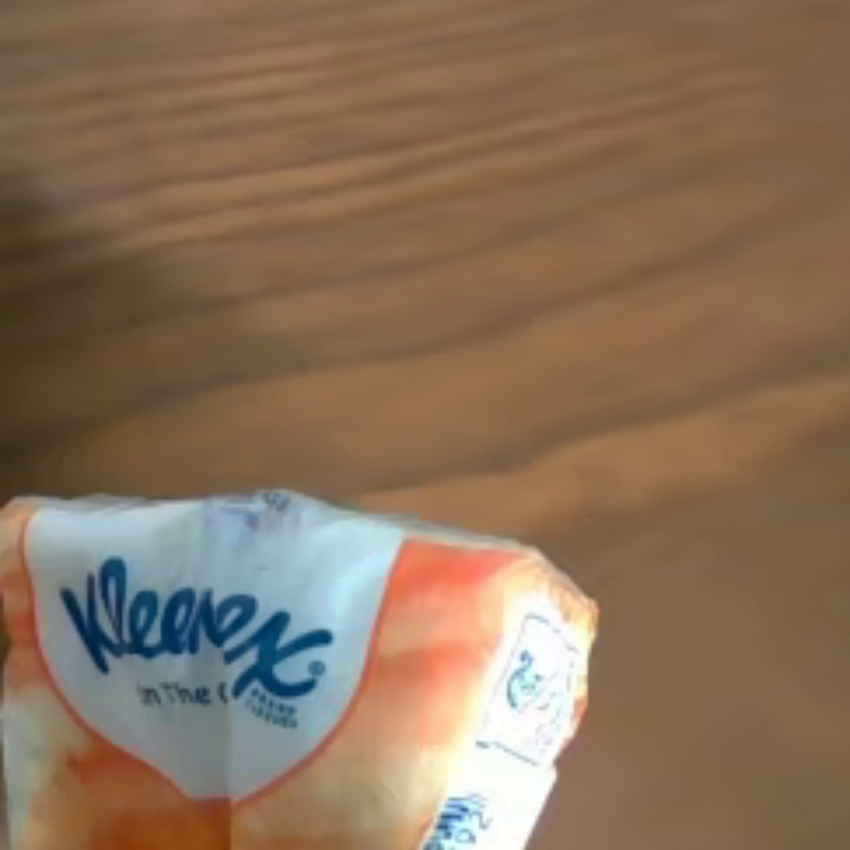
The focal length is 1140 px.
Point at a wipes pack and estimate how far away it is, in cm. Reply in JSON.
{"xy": [295, 669], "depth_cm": 9.1}
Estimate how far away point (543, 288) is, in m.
0.237
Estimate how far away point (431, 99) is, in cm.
23.6
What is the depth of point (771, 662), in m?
0.241
